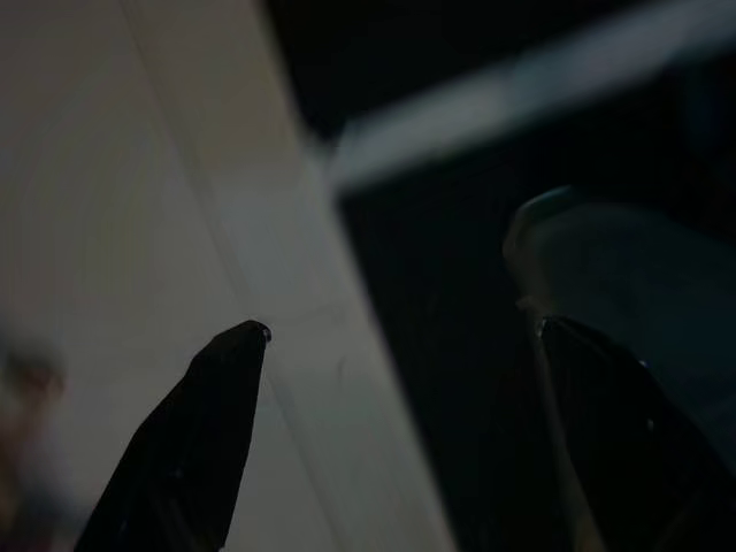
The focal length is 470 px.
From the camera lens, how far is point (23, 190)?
0.793 meters

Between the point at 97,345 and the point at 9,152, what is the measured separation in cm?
36.3

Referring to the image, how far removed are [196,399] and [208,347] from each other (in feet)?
0.054

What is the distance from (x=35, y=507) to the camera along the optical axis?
2.603ft

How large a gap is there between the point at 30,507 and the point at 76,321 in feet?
1.066

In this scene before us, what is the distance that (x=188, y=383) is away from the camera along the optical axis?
8.0 centimetres

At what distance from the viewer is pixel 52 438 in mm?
823

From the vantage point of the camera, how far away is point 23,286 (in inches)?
31.52

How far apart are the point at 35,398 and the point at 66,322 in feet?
0.472

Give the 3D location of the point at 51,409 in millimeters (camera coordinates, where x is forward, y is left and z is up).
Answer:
(808, 557, -234)

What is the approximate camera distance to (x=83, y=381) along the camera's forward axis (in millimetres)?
799

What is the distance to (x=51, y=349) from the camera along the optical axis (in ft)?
2.627

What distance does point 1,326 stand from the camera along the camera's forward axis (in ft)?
2.493

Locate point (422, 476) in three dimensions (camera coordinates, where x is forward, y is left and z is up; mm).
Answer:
(599, -65, -259)

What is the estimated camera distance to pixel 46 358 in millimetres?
799

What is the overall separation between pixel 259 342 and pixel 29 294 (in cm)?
89.6

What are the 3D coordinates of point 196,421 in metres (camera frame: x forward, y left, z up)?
(0.073, 0.027, -0.023)
